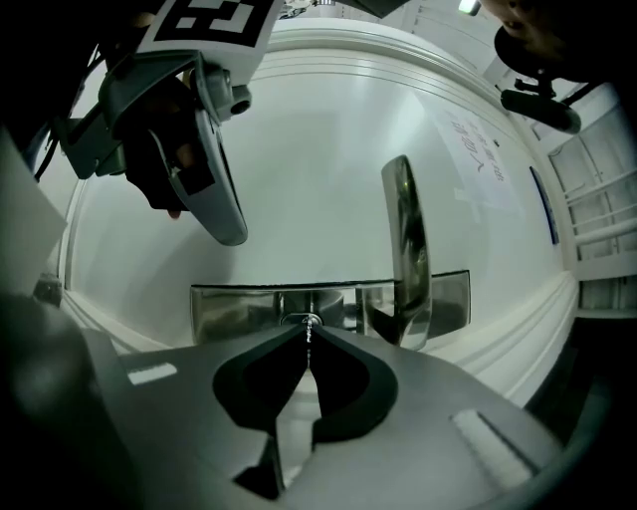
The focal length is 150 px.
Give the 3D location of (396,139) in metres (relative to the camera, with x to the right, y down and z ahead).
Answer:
(0.117, -0.163, 0.176)

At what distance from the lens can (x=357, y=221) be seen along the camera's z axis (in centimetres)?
15.6

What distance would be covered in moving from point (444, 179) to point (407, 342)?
223mm

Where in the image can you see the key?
(309, 341)

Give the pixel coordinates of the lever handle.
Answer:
[409, 249]

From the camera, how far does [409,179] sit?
0.274 feet

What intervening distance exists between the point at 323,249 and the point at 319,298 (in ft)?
0.158

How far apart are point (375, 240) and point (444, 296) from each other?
104mm

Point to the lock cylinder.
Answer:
[302, 320]

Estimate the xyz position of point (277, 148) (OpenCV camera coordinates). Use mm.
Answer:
(-52, -133, 171)

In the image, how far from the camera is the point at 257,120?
17.9 centimetres

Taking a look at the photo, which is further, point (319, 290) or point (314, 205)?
point (314, 205)

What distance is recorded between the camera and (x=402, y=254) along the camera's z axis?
0.284 ft

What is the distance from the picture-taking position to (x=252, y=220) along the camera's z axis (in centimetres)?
15.6

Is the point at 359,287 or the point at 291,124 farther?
the point at 291,124

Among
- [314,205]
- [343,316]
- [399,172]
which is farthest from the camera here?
[314,205]

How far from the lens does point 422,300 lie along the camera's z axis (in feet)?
0.243

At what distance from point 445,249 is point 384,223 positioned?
0.087m

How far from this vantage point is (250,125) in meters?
0.178

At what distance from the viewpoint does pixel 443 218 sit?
0.158 meters
